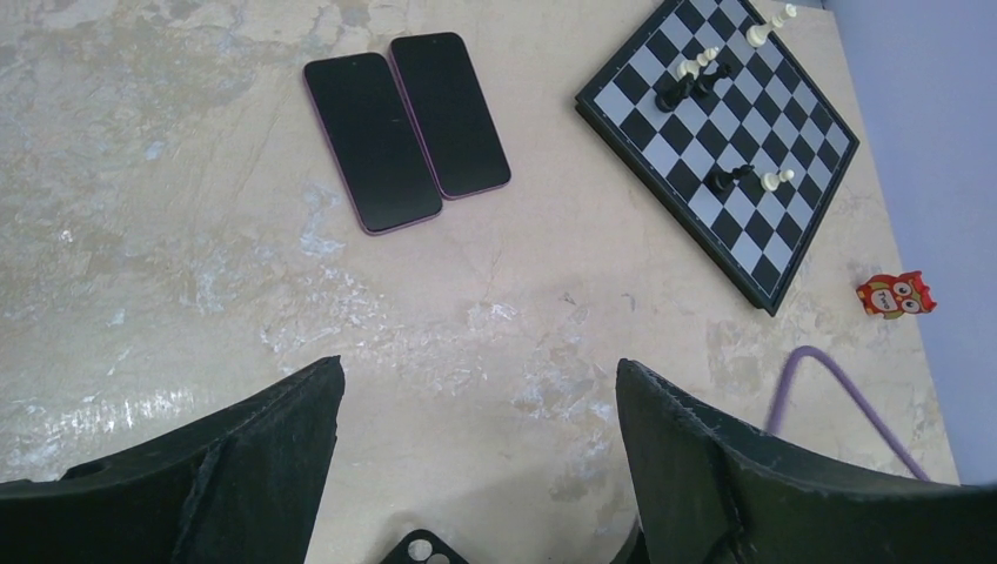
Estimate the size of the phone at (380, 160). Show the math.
True span ≈ 14.6 cm
Edges: (340, 58), (406, 225)
Span in pixels = sqrt((406 - 340)^2 + (225 - 58)^2) = 180 px
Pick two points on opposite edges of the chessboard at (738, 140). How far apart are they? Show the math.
True span ≈ 31.3 cm
Edges: (638, 30), (818, 227)
Span in pixels = sqrt((818 - 638)^2 + (227 - 30)^2) = 267 px
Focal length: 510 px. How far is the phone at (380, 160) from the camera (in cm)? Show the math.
Distance = focal length * true span / span in pixels = 510 * 14.6 / 180 = 41.4 cm
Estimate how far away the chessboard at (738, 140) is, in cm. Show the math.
Distance = focal length * true span / span in pixels = 510 * 31.3 / 267 = 59.8 cm
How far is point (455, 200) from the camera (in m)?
0.43
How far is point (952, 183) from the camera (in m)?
0.65
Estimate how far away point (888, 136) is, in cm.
70.7
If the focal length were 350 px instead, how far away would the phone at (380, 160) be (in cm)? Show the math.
Distance = focal length * true span / span in pixels = 350 * 14.6 / 180 = 28.4 cm
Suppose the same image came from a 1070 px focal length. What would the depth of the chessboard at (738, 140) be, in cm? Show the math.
Distance = focal length * true span / span in pixels = 1070 * 31.3 / 267 = 125.4 cm
